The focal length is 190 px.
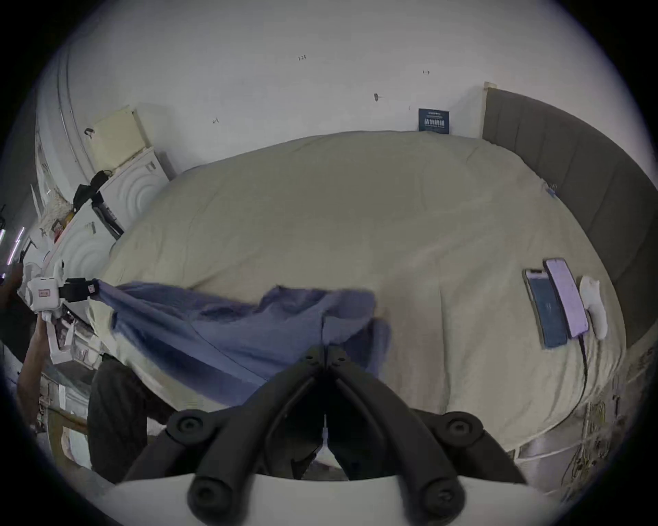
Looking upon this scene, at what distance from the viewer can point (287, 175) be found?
0.56m

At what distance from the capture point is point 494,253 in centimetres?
25.6

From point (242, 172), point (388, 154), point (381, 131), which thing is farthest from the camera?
point (381, 131)

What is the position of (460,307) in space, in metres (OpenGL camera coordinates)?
(0.179, -0.060, -0.222)

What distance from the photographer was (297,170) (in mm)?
577

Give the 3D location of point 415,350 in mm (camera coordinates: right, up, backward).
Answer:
(104, -105, -203)

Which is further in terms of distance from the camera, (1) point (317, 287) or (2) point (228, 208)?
(2) point (228, 208)

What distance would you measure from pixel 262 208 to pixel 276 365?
385 mm

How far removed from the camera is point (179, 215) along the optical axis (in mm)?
558

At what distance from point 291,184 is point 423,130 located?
858 millimetres

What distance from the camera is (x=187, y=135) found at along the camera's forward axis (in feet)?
3.11

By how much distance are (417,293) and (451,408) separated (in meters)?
0.16

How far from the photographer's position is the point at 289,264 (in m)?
0.32

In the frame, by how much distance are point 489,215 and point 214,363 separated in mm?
526

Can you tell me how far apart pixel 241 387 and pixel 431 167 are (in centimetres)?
64.1

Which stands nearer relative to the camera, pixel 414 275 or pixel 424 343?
pixel 424 343

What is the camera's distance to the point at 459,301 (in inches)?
8.94

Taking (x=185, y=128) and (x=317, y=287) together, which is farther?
(x=185, y=128)

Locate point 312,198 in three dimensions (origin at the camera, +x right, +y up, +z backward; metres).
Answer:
(-0.038, 0.152, -0.440)

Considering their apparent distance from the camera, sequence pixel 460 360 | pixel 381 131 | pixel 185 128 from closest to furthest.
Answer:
pixel 460 360 < pixel 381 131 < pixel 185 128

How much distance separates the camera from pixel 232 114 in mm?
859

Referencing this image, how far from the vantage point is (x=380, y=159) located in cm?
54.2

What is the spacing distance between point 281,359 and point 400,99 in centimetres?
116.4
